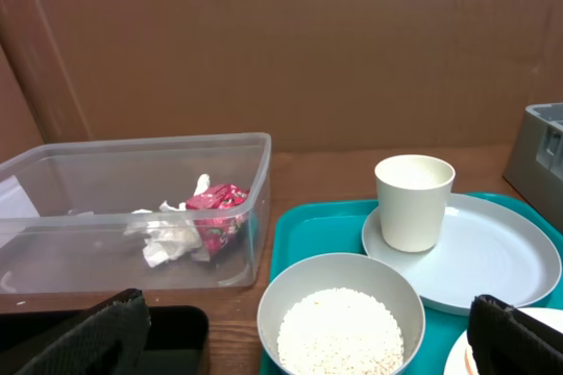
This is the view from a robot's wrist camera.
To extend this photo's scene beyond the gripper, continuing away from the white cup, should I add canvas on the left or right edge?
left
With col = int(2 * x / width), which index would the white cup get, column 0 or column 1?
column 1
